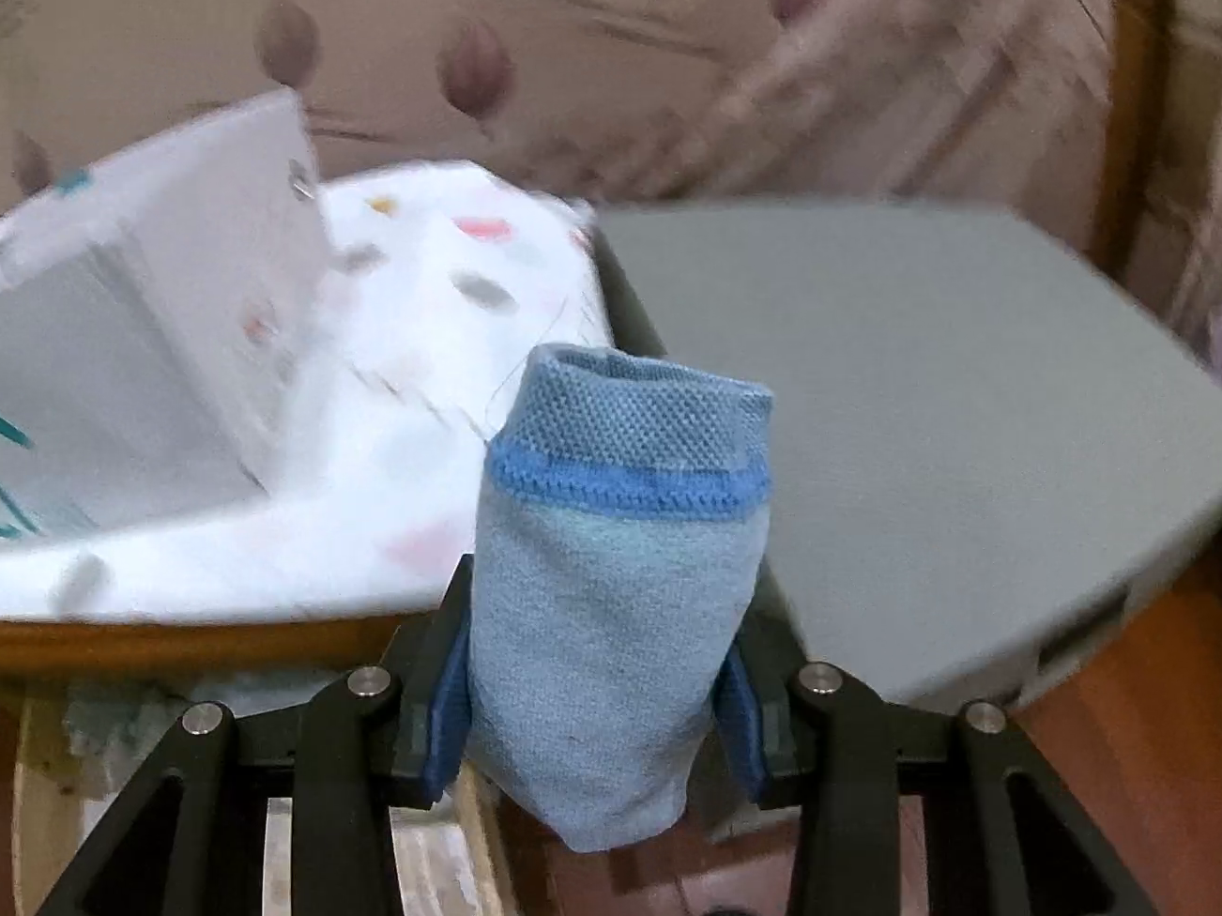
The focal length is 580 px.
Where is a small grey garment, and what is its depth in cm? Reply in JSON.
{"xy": [624, 485], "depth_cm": 7.5}
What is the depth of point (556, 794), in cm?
8.8
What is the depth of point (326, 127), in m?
0.403
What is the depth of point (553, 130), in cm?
45.1
